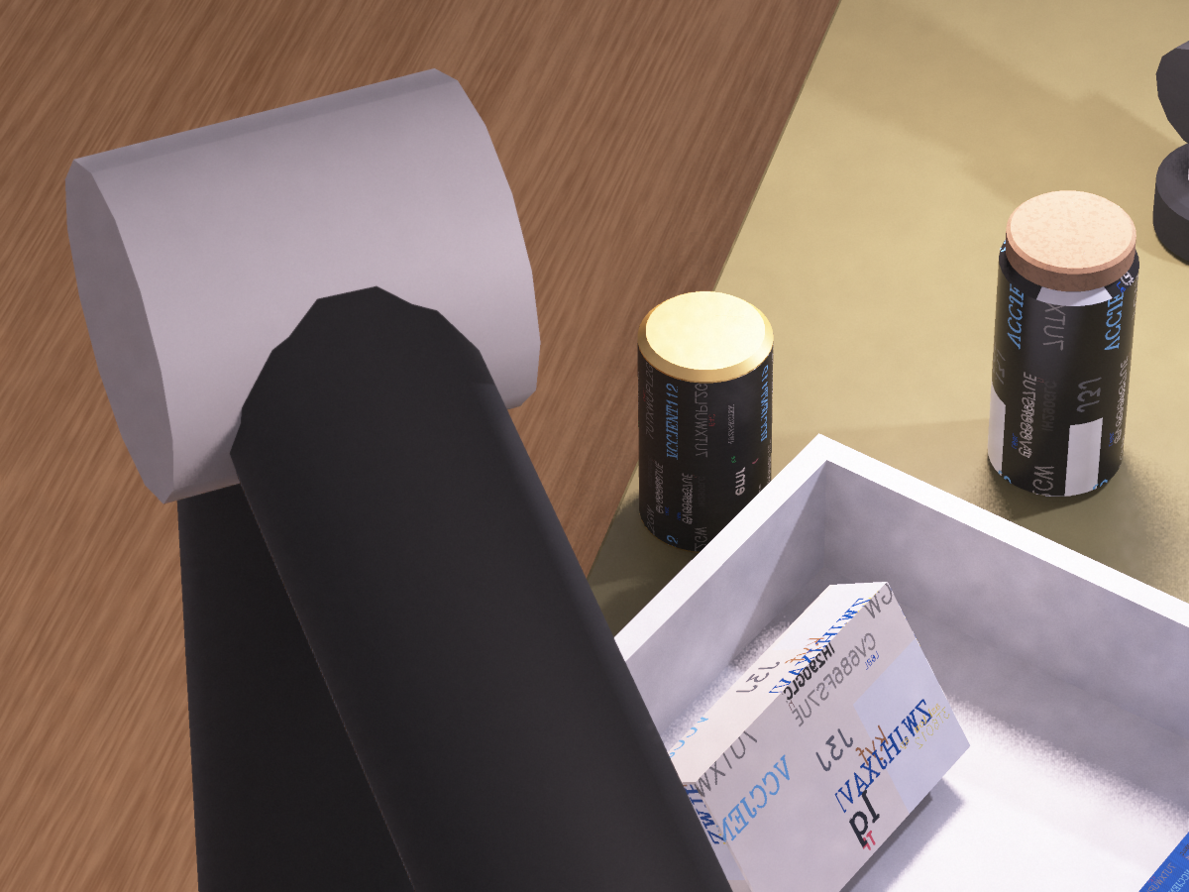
Report the depth value at the box at pixel (819,746). Measure in metres.
About 2.07 metres
Does the jar at pixel (1062,343) lie beyond 3 metres of the camera? Yes or no?
No
What's the z-distance of the can at pixel (702,414) from the camera in metres?
About 2.21 metres
